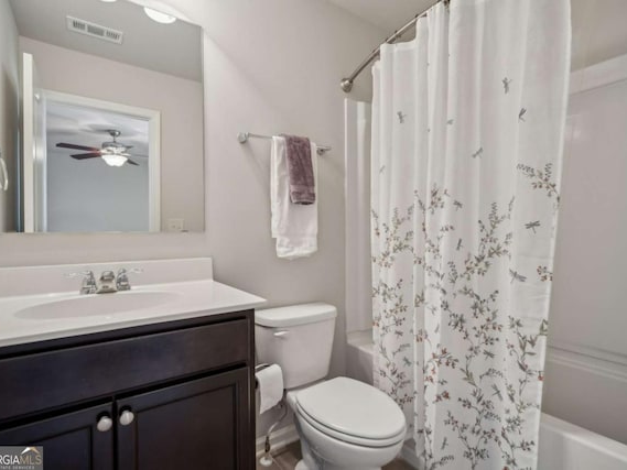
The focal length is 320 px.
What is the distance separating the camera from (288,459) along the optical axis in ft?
5.21

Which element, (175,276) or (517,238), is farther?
(175,276)

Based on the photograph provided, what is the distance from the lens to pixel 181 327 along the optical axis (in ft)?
3.09

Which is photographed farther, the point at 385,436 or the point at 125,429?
the point at 385,436

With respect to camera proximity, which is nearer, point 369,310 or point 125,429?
point 125,429

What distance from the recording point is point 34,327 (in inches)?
30.9

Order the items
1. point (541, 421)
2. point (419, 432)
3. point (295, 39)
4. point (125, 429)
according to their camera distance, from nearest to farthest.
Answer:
point (125, 429)
point (541, 421)
point (419, 432)
point (295, 39)

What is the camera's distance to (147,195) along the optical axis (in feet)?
4.48

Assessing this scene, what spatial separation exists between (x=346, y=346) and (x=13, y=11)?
6.77ft

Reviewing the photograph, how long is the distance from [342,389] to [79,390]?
973 millimetres

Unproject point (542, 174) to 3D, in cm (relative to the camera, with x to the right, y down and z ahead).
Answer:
(69, -18, 93)

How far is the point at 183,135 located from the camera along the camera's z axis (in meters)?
1.44

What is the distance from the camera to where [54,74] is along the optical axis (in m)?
1.20

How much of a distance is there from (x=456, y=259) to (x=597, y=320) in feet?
2.85

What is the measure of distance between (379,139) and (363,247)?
67cm

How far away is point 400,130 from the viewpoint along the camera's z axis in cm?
145

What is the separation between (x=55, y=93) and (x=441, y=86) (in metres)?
1.44

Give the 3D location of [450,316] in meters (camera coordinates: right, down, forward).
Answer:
(0.52, 0.31, 1.18)

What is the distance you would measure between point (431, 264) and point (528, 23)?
0.84m

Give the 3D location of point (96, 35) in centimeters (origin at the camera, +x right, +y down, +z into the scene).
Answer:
(-85, -78, 127)

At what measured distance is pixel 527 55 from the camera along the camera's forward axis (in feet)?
3.14

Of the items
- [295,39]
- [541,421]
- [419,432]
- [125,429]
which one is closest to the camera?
[125,429]

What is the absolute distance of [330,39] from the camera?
1860 mm
